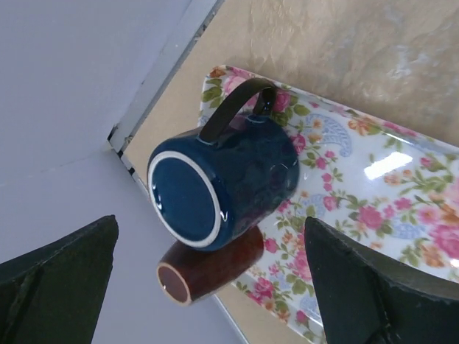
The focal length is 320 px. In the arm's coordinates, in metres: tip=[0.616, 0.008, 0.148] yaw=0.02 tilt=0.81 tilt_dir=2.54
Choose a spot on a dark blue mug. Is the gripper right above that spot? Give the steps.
Dark blue mug: pixel (236, 182)
Spot straight below the gripper: (321, 154)
Gap right in the image ≈ -0.026 m
Gap up in the image ≈ -0.006 m
Image right, in the arm's axes = (cos(yaw), sin(yaw)) = (cos(0.02), sin(0.02)) = (1.000, 0.020)
Image up, in the arm's axes = (-sin(yaw), cos(yaw)) = (-0.020, 1.000)
Move = gap right * image right + gap up * image up = -0.026 * (1.000, 0.020) + (-0.006) * (-0.020, 1.000) = (-0.026, -0.007) m
New position = tip + move = (0.616, 0.008) + (-0.026, -0.007) = (0.590, 0.001) m
Distance to move = sqrt((-0.026)^2 + (-0.007)^2) = 0.027 m
Lined up (within 0.02 m)? 0.027 >= 0.02, so no
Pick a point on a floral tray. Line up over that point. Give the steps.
Floral tray: pixel (426, 212)
Spot straight below the gripper: (321, 154)
Gap right in the image ≈ 0.074 m
Gap up in the image ≈ -0.022 m
Image right, in the arm's axes = (cos(yaw), sin(yaw)) = (cos(0.02), sin(0.02)) = (1.000, 0.020)
Image up, in the arm's axes = (-sin(yaw), cos(yaw)) = (-0.020, 1.000)
Move = gap right * image right + gap up * image up = 0.074 * (1.000, 0.020) + (-0.022) * (-0.020, 1.000) = (0.074, -0.021) m
New position = tip + move = (0.616, 0.008) + (0.074, -0.021) = (0.690, -0.013) m
Distance to move = sqrt(0.074^2 + (-0.021)^2) = 0.077 m
Lined up to begin with (within 0.02 m)? 0.077 >= 0.02, so no
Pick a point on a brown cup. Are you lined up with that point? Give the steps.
Brown cup: pixel (209, 270)
Spot straight below the gripper: (321, 154)
Gap right in the image ≈ -0.055 m
Gap up in the image ≈ -0.097 m
Image right, in the arm's axes = (cos(yaw), sin(yaw)) = (cos(0.02), sin(0.02)) = (1.000, 0.020)
Image up, in the arm's axes = (-sin(yaw), cos(yaw)) = (-0.020, 1.000)
Move = gap right * image right + gap up * image up = -0.055 * (1.000, 0.020) + (-0.097) * (-0.020, 1.000) = (-0.053, -0.098) m
New position = tip + move = (0.616, 0.008) + (-0.053, -0.098) = (0.563, -0.090) m
Distance to move = sqrt((-0.053)^2 + (-0.098)^2) = 0.111 m
Lined up (within 0.02 m)? 0.111 >= 0.02, so no
